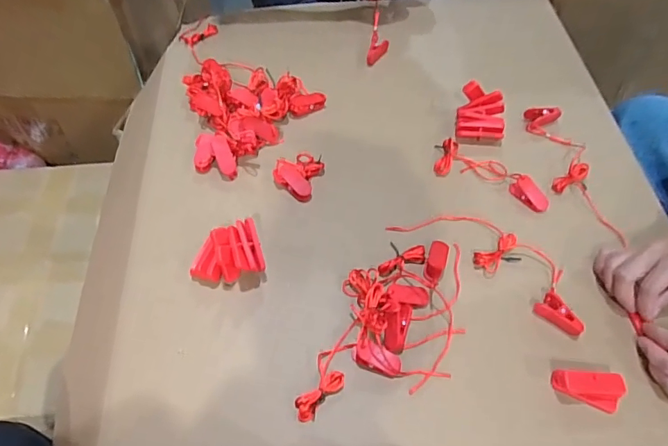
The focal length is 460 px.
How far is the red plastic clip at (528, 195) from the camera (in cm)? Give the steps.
Edge pixels: (511, 177), (549, 205)
Actual size ~ 5.7 cm
Size in pixels = sqrt((549 - 511)**2 + (205 - 177)**2) = 47 px
Distance from the camera = focal length * actual size / size in pixels = 460 * 5.7 / 47 = 55.8 cm
